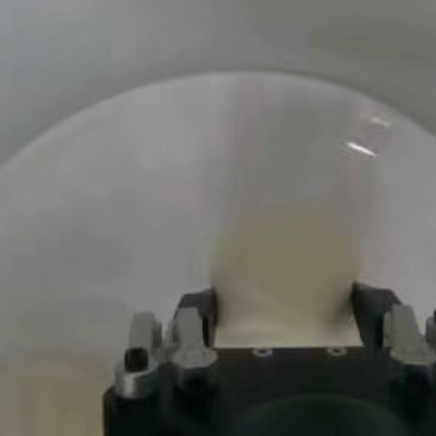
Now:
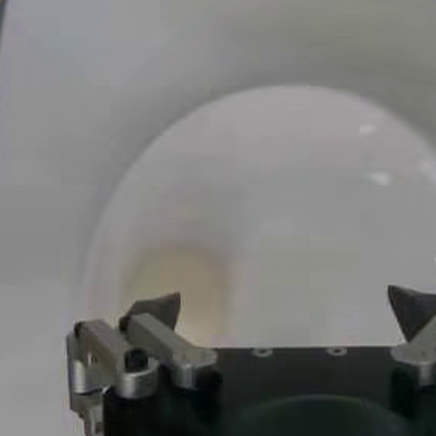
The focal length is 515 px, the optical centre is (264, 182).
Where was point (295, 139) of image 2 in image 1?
[243, 160]
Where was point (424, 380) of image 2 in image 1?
on the gripper
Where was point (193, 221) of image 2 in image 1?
[77, 307]
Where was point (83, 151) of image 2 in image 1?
out of view
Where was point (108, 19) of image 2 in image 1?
out of view
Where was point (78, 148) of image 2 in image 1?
out of view
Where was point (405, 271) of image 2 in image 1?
hidden
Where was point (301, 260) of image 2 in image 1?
hidden
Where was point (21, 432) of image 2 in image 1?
out of view
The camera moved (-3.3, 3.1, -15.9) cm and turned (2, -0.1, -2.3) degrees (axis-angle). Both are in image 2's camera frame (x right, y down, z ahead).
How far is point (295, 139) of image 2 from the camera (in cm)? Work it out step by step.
In image 1: (243, 160)
Lens distortion: small
With the camera's turn undone = (243, 160) rotated by (-2, 0.1, 2.3) degrees = (244, 177)
Disparity in x = 244 - 295 = -51 px
Pixels from centre = 244 - 264 = -20 px
Depth = (focal length * move right - pixels from centre * move ahead) / disparity = (515 * (-3.3) - (-20) * (-15.9)) / (-51) = (-1699.5 - 318) / (-51) = -2017.5 / (-51) = 39.6 cm
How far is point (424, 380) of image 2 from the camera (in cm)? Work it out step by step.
In image 1: it moves with the camera, so can't triangulate
Depth by eye ≈ 15.2 cm
